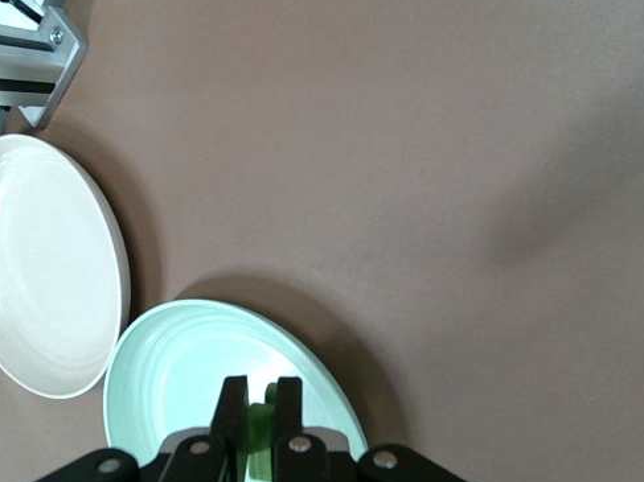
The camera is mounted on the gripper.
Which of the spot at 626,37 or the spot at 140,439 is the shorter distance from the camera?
The spot at 626,37.
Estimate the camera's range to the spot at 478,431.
26.7 centimetres.
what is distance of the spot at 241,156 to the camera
29.5 centimetres.
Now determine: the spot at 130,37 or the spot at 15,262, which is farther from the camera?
The spot at 15,262.
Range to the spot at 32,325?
40.7 centimetres.
